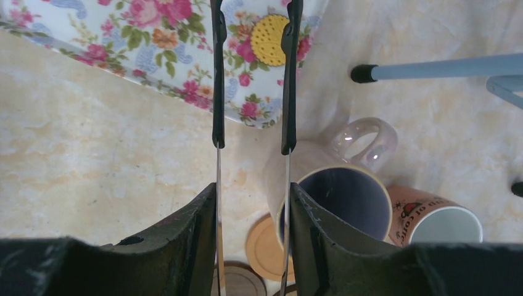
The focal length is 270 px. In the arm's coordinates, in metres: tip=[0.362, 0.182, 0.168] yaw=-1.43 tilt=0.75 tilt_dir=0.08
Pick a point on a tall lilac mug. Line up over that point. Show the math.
Tall lilac mug: pixel (337, 178)
Spot straight below the gripper: (249, 151)
Error right in the picture ≈ 0.086 m
Error up in the picture ≈ -0.022 m
Picture right, in the arm's axes = (cos(yaw), sin(yaw)) = (cos(-1.43), sin(-1.43)) = (0.140, -0.990)
Picture up, in the arm's axes = (-sin(yaw), cos(yaw)) = (0.990, 0.140)
Move = error right * picture right + error up * picture up = 0.086 * (0.140, -0.990) + (-0.022) * (0.990, 0.140) = (-0.010, -0.088) m
Target = tip + move = (0.362, 0.182) + (-0.010, -0.088) = (0.352, 0.094) m
Length of the move = sqrt((-0.010)^2 + (-0.088)^2) = 0.089 m
Lined up to begin with (within 0.02 m)? 0.089 >= 0.02, so no
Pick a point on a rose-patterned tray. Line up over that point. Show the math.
Rose-patterned tray: pixel (140, 38)
Spot straight below the gripper: (249, 151)
Error right in the picture ≈ -0.108 m
Error up in the picture ≈ 0.115 m
Picture right, in the arm's axes = (cos(yaw), sin(yaw)) = (cos(-1.43), sin(-1.43)) = (0.140, -0.990)
Picture up, in the arm's axes = (-sin(yaw), cos(yaw)) = (0.990, 0.140)
Move = error right * picture right + error up * picture up = -0.108 * (0.140, -0.990) + 0.115 * (0.990, 0.140) = (0.099, 0.123) m
Target = tip + move = (0.362, 0.182) + (0.099, 0.123) = (0.461, 0.305) m
Length of the move = sqrt(0.099^2 + 0.123^2) = 0.158 m
Lined up to begin with (within 0.02 m)? 0.158 >= 0.02, so no
